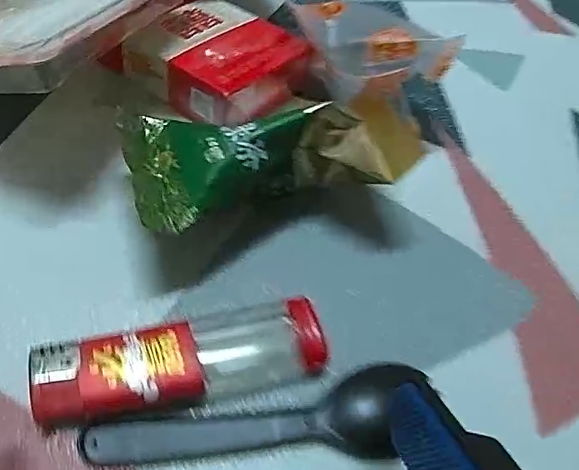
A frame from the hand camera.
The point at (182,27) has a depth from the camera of 20.4cm.
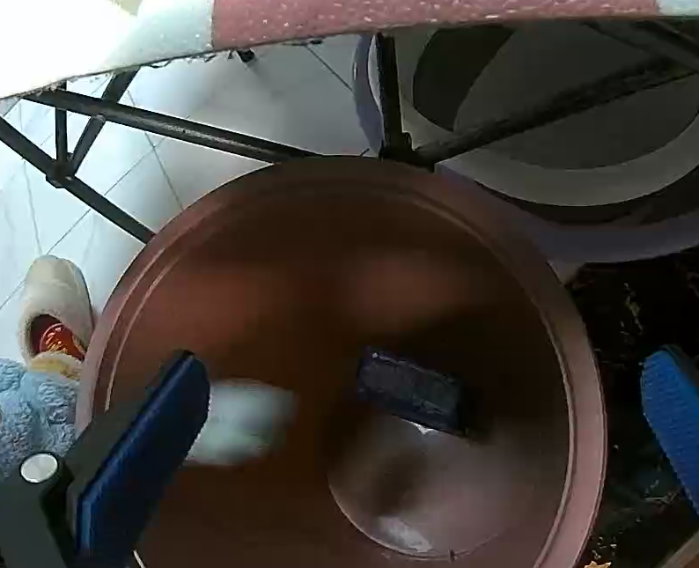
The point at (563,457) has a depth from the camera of 19.1cm.
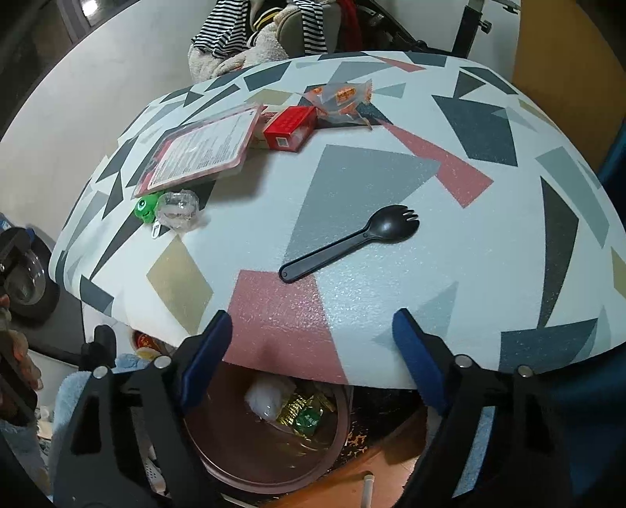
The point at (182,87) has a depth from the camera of 83.0cm.
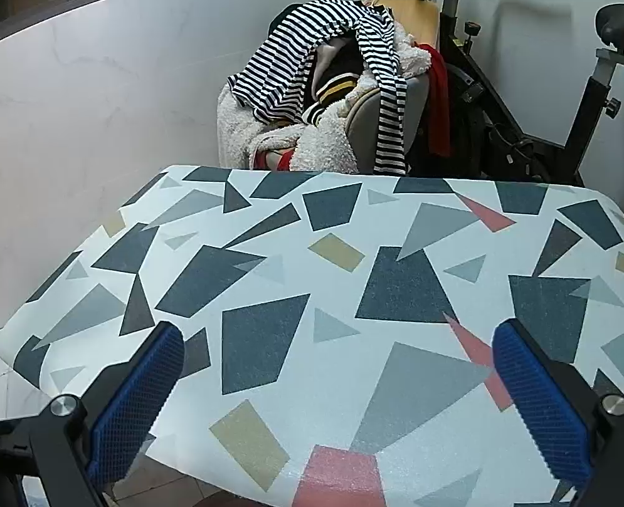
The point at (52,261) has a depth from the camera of 122.4cm.
